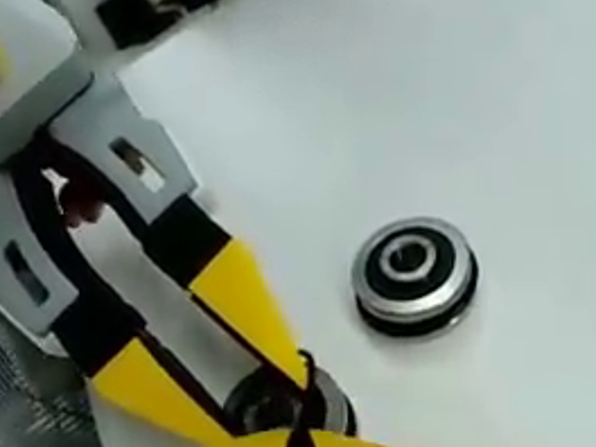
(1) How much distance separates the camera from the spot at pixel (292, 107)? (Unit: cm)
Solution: 28.4 cm
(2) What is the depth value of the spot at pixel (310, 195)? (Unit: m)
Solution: 0.223 m
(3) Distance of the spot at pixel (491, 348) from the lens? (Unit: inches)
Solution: 5.5 in
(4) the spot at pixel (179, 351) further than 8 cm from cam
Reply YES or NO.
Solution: YES
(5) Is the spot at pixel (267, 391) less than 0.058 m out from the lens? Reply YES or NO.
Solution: NO
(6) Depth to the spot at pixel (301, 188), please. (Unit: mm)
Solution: 229 mm
